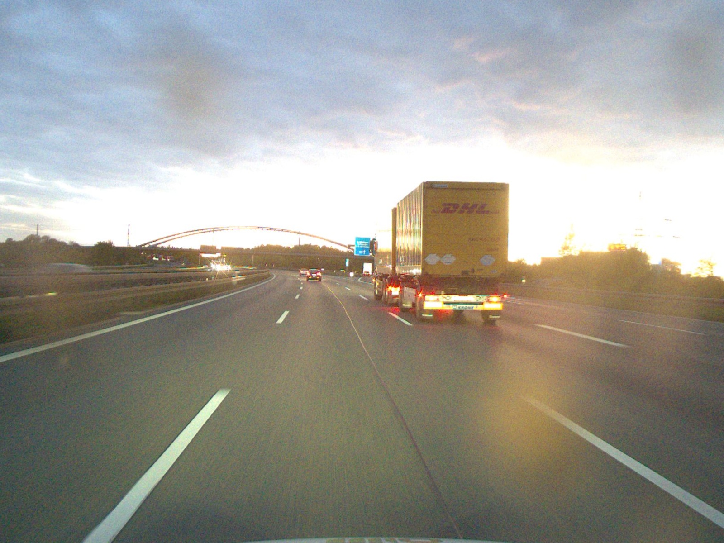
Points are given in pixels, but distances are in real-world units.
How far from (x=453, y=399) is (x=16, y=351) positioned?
26.1ft

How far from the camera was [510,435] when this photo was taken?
22.1ft

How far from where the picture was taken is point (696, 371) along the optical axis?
1106cm

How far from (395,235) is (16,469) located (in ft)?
78.6

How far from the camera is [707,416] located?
7.74 meters

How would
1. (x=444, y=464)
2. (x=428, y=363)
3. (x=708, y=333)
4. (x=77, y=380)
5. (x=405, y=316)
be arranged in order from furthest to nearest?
1. (x=405, y=316)
2. (x=708, y=333)
3. (x=428, y=363)
4. (x=77, y=380)
5. (x=444, y=464)

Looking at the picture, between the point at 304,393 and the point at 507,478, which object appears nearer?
the point at 507,478

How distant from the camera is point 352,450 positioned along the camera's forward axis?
243 inches

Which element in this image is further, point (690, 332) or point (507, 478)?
point (690, 332)

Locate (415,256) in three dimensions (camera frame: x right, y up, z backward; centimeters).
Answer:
(167, 45, -2308)

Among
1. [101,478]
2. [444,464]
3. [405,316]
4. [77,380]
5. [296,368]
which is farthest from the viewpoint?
[405,316]

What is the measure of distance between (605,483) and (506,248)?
1527cm

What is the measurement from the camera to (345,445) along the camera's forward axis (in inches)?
250

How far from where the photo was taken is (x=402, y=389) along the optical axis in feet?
30.4

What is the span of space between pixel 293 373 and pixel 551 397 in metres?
3.66

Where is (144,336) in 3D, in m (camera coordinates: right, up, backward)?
(-4.69, -1.33, -15.67)

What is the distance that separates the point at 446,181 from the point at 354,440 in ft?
47.2

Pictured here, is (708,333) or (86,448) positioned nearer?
(86,448)

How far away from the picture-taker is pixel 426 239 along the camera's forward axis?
20592mm

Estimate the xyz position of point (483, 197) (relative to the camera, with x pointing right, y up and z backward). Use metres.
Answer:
(3.35, 1.95, -20.23)

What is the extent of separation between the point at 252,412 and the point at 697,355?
30.4ft

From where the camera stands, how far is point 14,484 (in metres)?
4.99

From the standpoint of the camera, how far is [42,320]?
17174mm
